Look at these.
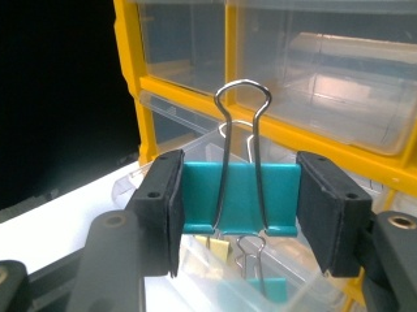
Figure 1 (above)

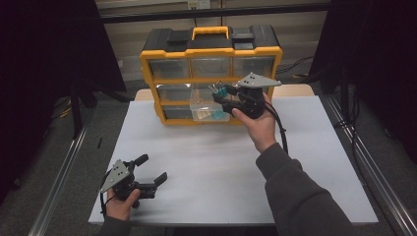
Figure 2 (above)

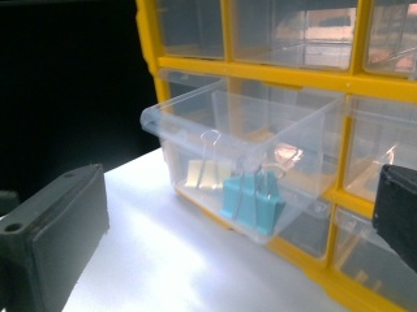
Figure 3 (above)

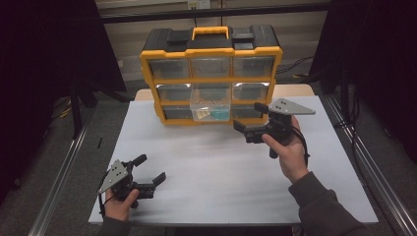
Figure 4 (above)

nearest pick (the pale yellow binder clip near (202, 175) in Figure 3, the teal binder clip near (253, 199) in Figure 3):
teal binder clip
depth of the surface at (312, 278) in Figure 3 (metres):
0.295
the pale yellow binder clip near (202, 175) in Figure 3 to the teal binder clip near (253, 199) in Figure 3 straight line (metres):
0.055
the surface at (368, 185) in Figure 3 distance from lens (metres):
0.214
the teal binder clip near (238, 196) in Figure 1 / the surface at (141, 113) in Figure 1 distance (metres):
0.236
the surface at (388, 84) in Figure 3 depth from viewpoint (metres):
0.174
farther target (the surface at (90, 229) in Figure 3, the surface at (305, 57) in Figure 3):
surface at (305, 57) in Figure 3
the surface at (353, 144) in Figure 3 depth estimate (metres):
0.211
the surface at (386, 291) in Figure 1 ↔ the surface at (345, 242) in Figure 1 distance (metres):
0.014
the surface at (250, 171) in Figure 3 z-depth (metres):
0.154
